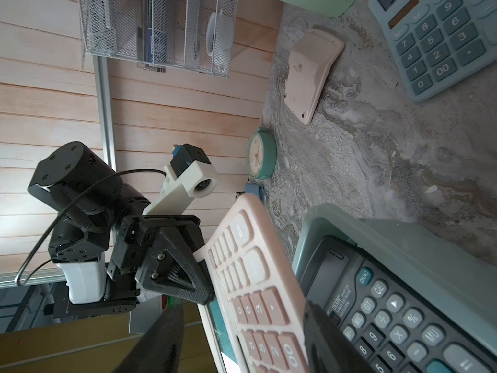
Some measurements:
If the arm adds an item to the right end of the row formed by the teal calculator at (446, 37) and the pink calculator at (251, 319), which one does it go next to, the pink calculator at (251, 319) or the teal calculator at (446, 37)?

the teal calculator

If the pink calculator at (251, 319) and the teal calculator at (446, 37) swapped places, would the pink calculator at (251, 319) end up farther from the camera than it is now?

yes

First claim: the teal calculator at (446, 37) is closer to the camera than the pink calculator at (251, 319). Second claim: the pink calculator at (251, 319) is closer to the camera than the teal calculator at (446, 37). Which should be accepted, the second claim or the first claim?

the second claim

If the gripper moved a little to the right in this view, would it get closer to the black calculator at (418, 350)?

yes

Someone behind the camera is looking at the pink calculator at (251, 319). Which way should they turn their head to see the black calculator at (418, 350), right or left?

right

